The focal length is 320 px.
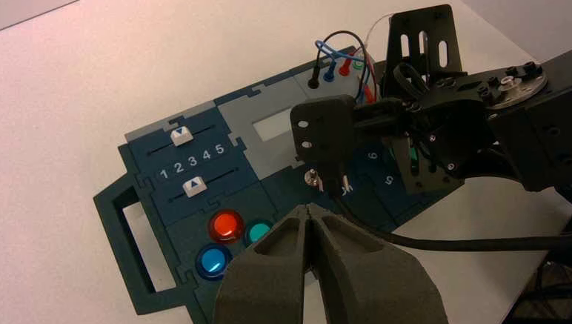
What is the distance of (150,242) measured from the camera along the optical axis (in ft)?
1.186

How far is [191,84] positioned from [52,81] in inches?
7.32

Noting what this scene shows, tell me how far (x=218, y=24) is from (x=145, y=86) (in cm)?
16.0

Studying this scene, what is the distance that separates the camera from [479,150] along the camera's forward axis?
20.3 cm

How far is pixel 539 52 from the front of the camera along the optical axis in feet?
1.835

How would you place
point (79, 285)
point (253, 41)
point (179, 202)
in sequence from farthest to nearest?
point (253, 41), point (79, 285), point (179, 202)

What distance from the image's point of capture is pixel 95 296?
1.124ft

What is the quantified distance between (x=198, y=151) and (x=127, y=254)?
11.6 centimetres

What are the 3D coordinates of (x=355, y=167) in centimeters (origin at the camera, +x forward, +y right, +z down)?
(34.4, 7.4, 0.6)

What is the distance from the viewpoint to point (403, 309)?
6.9 cm

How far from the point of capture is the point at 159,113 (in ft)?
1.438

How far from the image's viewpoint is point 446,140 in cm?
20.0

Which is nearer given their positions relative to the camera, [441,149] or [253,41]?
[441,149]

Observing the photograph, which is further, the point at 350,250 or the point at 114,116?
the point at 114,116

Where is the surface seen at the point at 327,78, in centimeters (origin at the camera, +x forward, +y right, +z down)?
(38.6, 4.9, -10.0)

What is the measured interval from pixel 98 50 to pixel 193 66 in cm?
13.8

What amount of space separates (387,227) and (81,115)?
15.99 inches

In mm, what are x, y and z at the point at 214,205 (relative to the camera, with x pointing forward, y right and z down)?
(309, -69, 41)

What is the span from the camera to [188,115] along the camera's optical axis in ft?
1.135

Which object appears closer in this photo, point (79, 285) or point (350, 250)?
point (350, 250)

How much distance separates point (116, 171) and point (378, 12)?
1.656ft

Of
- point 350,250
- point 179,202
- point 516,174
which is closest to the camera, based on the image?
point 350,250

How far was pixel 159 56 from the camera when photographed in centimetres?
47.7
